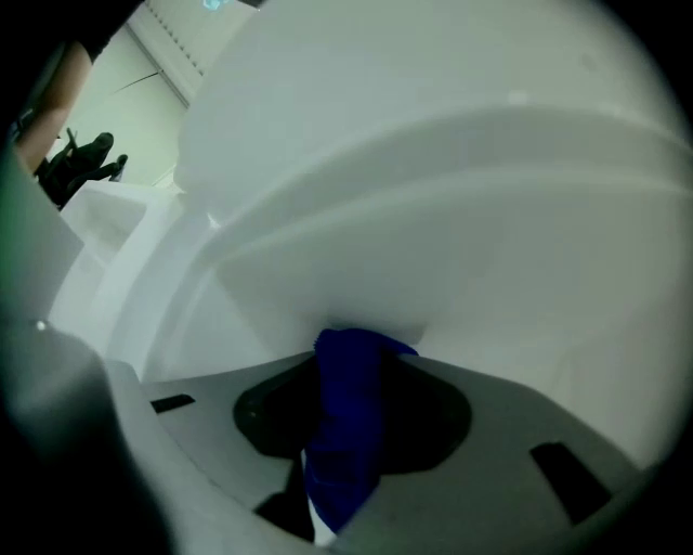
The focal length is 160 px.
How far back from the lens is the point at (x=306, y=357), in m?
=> 0.088 m.
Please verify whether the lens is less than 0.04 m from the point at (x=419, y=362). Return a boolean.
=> False
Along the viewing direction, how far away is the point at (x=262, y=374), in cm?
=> 6.3 cm.
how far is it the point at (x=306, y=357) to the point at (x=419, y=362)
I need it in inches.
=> 2.5 in.
